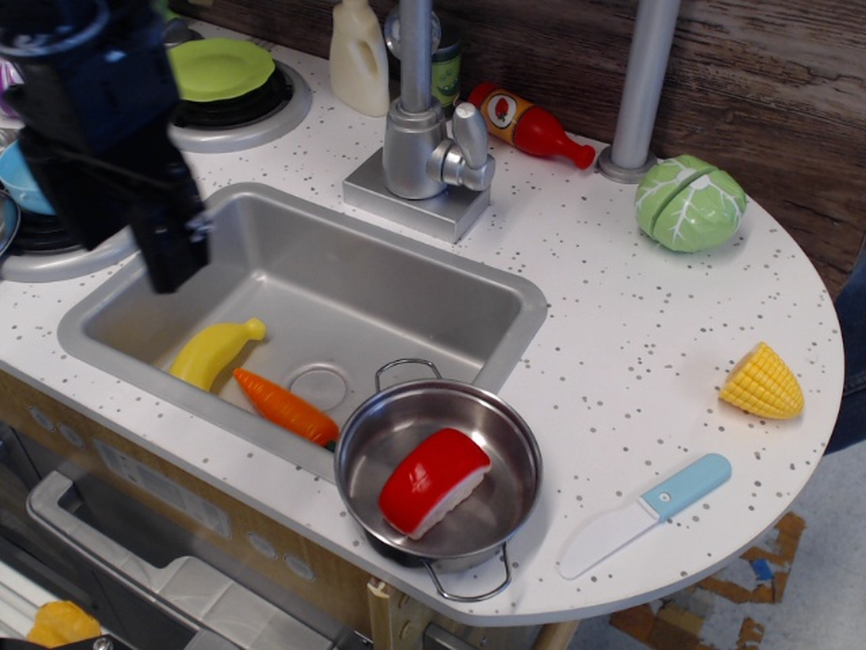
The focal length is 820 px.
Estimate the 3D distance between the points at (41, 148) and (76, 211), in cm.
3.3
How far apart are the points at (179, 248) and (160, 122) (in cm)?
5.2
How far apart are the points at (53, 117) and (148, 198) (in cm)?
4.5
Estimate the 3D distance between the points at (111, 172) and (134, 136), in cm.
2.3
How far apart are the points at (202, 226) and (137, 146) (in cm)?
3.7
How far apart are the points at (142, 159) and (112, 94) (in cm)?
2.6
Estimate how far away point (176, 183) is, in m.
0.299
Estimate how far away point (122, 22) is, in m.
0.290
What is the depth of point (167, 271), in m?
0.330
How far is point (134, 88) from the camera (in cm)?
30.7
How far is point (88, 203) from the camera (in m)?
0.362
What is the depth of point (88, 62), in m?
0.286
